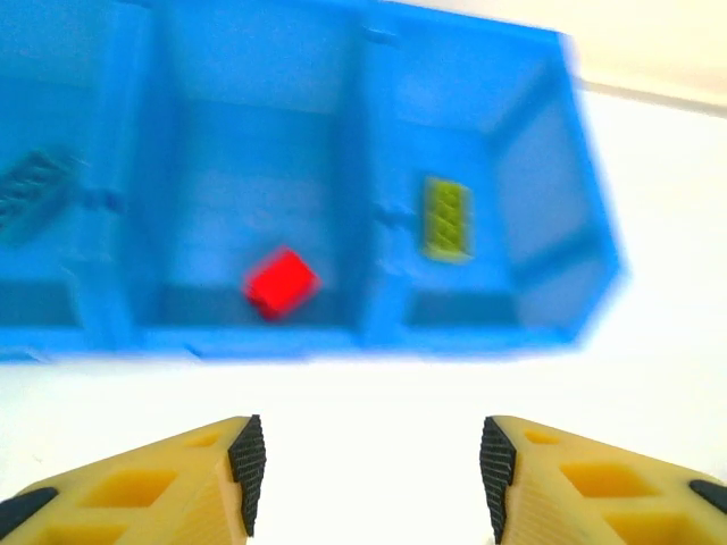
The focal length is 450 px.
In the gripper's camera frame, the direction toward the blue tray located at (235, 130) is up.
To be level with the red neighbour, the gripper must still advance 20 centimeters.
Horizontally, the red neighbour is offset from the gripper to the left.
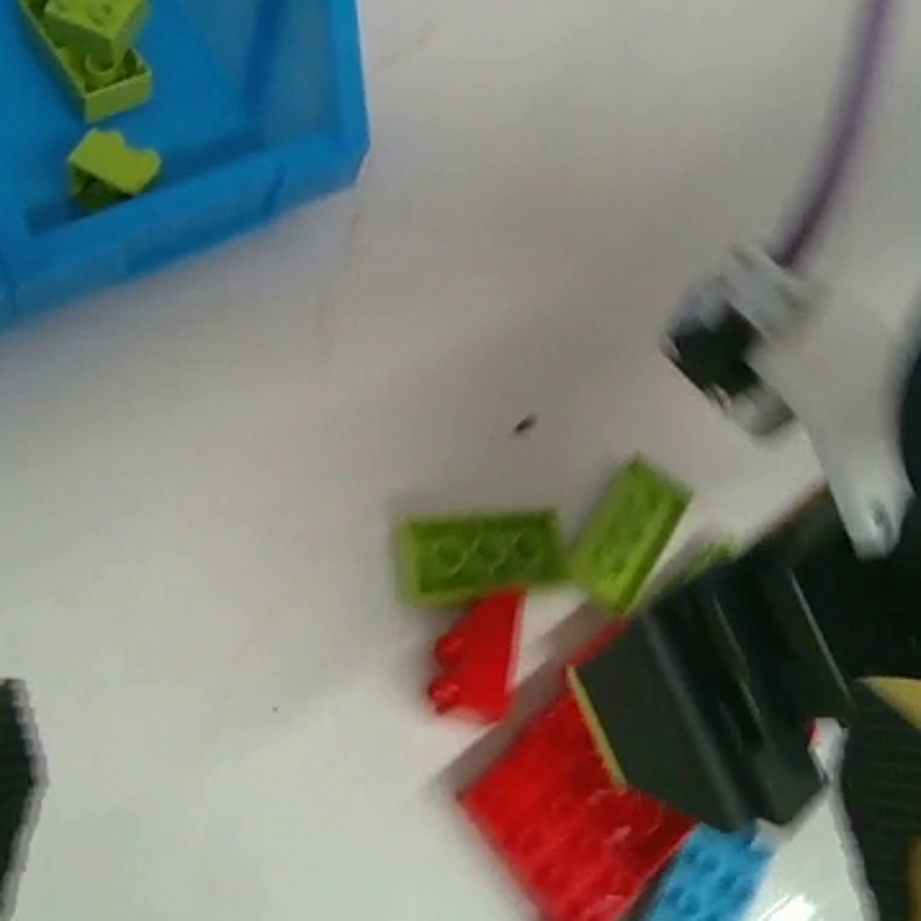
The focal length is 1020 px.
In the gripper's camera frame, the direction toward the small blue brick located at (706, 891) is down.
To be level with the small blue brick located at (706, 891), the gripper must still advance 17 centimeters.
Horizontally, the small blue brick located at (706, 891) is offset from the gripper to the right.
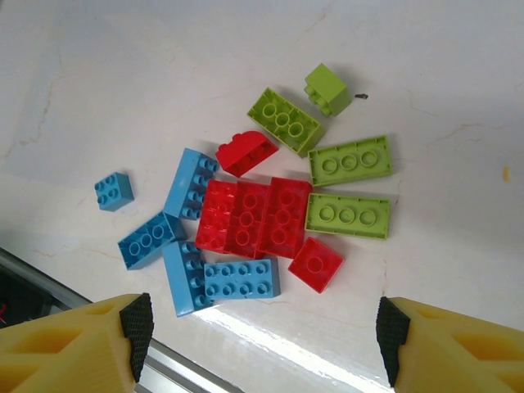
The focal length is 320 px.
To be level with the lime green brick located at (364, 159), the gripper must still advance 18 centimeters.
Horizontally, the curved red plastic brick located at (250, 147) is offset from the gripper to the left.
